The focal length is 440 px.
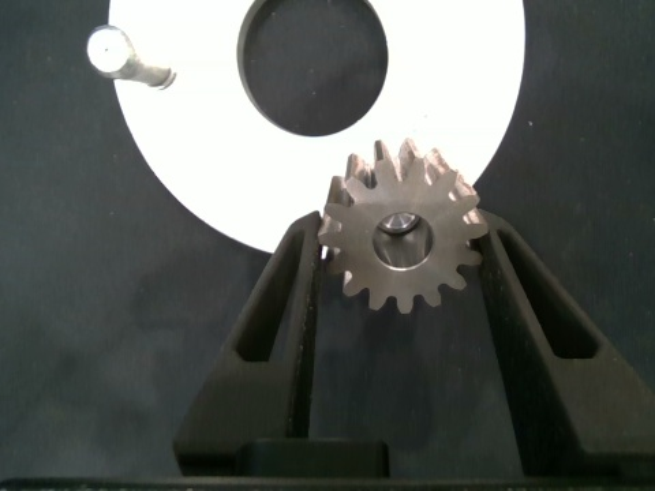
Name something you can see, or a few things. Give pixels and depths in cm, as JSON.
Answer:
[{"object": "held gear", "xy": [400, 244], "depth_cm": 11.9}]

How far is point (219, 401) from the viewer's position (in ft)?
0.235

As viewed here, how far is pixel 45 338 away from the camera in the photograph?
20.0 centimetres

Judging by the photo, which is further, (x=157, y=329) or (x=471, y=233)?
(x=157, y=329)

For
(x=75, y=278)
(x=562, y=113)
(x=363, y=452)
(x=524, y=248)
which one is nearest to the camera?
(x=363, y=452)

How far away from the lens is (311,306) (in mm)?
94

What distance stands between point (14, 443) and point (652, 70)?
1.008 ft

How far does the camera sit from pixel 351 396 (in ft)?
0.610

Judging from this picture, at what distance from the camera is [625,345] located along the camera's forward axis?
16.4 cm

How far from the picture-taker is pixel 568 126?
148 mm

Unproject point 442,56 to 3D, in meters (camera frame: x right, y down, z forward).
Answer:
(0.037, -0.061, 0.140)

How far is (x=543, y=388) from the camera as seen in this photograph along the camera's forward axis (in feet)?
0.240

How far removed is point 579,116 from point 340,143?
3.27 inches

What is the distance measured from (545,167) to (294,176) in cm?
8.9

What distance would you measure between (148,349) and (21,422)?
0.077 metres

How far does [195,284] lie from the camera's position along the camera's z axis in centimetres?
18.3

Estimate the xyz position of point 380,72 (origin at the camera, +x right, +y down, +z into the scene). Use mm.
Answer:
(18, -60, 152)

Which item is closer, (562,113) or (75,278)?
(562,113)
